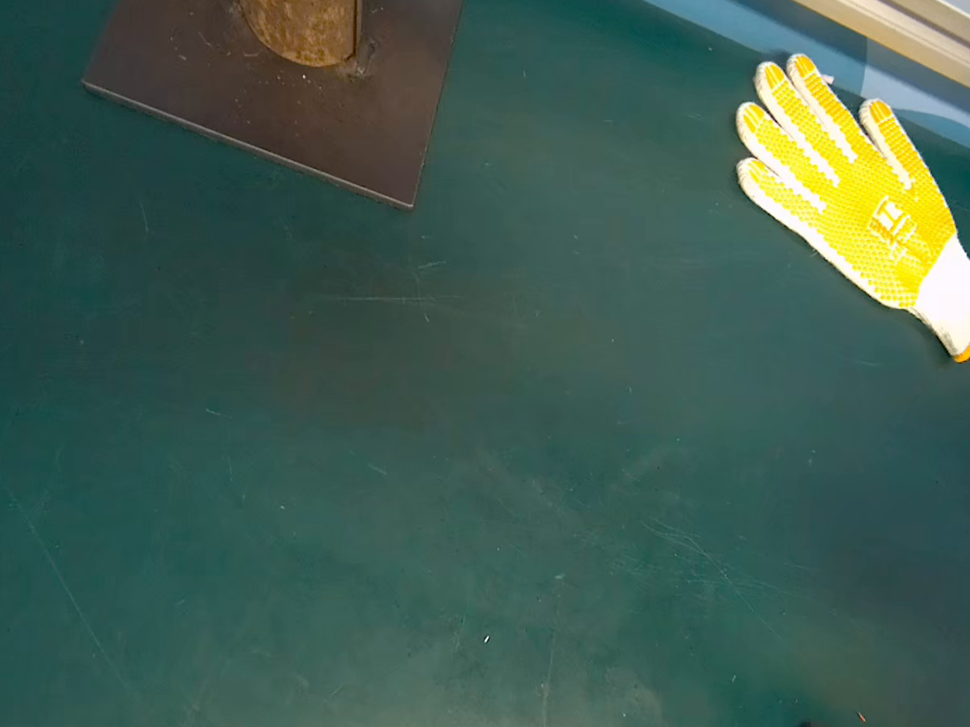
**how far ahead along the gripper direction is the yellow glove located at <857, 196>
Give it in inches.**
12.7 inches

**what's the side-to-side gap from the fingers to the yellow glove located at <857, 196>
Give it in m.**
right by 0.226 metres

